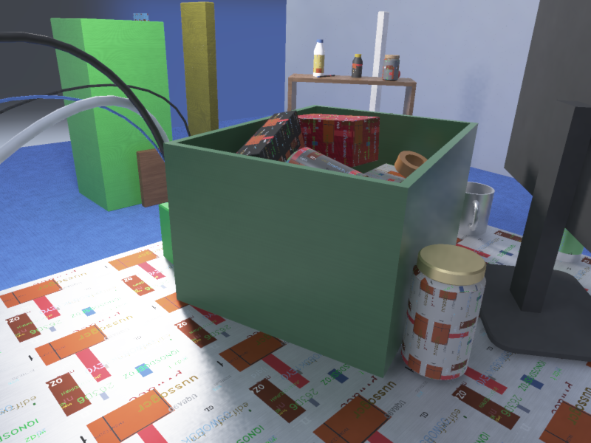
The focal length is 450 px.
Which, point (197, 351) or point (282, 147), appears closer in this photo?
point (197, 351)

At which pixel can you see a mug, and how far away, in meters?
(476,209), 0.808 meters

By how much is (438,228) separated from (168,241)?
405mm

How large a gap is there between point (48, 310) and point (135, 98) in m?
0.303

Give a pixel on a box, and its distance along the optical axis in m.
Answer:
(342, 137), 0.659 m

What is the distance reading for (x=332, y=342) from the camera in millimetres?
513

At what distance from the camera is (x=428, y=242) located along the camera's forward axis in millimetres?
564

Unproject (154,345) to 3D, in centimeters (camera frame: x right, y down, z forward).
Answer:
(-16.7, 14.8, 53.3)

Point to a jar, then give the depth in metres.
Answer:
(442, 311), 0.455 metres

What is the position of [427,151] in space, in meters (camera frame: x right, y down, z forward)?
(0.228, -0.121, 0.778)

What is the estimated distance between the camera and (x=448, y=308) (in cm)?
45.2

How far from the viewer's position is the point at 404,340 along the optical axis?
1.671 ft

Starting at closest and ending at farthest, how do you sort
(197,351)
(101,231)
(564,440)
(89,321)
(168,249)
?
1. (564,440)
2. (197,351)
3. (89,321)
4. (168,249)
5. (101,231)

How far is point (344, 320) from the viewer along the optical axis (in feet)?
1.621

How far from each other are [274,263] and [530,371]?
315mm

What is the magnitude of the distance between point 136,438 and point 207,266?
0.217 meters

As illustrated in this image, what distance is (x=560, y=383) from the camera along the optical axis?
49.5 centimetres

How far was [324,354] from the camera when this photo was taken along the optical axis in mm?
525

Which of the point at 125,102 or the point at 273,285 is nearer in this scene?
the point at 273,285

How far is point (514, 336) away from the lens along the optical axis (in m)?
0.555
